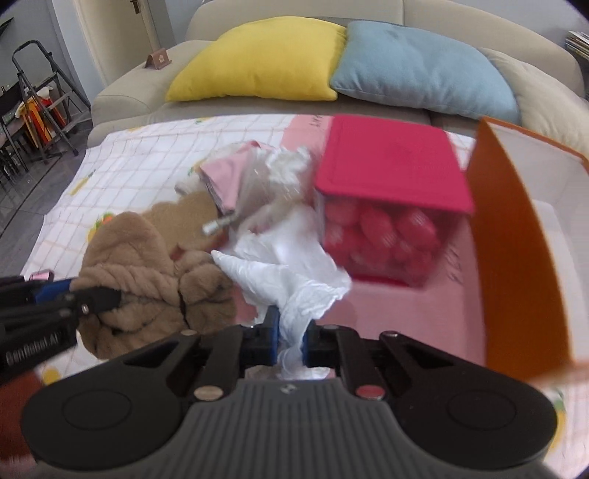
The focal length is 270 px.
Range to the spot at pixel column 363, row 149?
=> 21.5 cm
Distance from the spot at pixel column 128, row 341 to the spot at pixel column 352, row 325?
=> 19.5 cm
Can you tell how far the spot at pixel column 128, row 341 is from the camera?
=> 16.2 cm
From the camera's point of view, how much farther is the spot at pixel column 515, row 143 than the spot at pixel column 381, row 400?
=> 20.9 cm
Guess how far the spot at pixel column 425, row 59 is from the lens.
=> 42.9 cm
Roughly how much farther back than the spot at pixel column 196, row 280 is the spot at pixel column 352, row 325?
=> 5.8 cm
